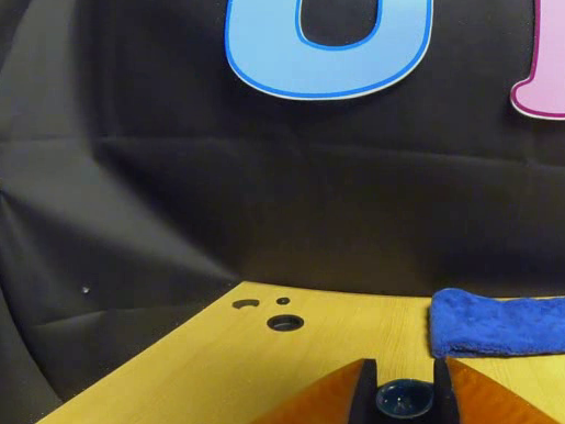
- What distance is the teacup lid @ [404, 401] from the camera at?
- About 115 mm.
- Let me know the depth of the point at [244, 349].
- About 433 mm.
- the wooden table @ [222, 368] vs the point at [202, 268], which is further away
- The point at [202, 268].
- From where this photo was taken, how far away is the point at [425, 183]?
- About 444 mm.
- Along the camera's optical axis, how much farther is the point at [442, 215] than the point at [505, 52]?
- About 119 mm.
